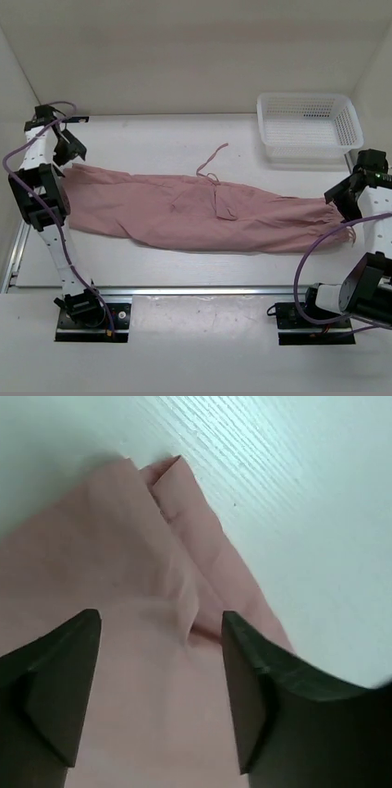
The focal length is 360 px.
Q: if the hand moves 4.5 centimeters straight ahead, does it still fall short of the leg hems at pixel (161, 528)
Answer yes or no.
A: yes
